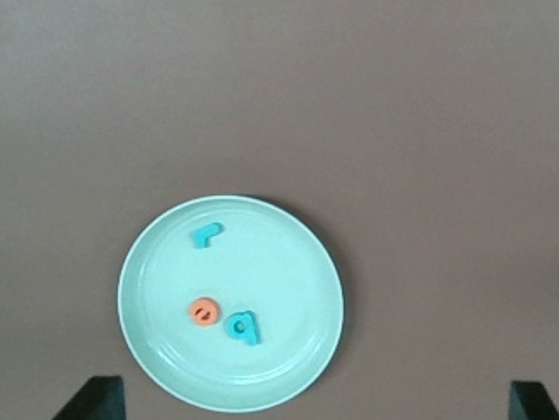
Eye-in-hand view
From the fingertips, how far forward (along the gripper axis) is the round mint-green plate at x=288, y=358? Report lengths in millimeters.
409 millimeters
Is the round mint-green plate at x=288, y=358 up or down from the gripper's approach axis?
down
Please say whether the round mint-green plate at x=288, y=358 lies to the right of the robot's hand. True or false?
false
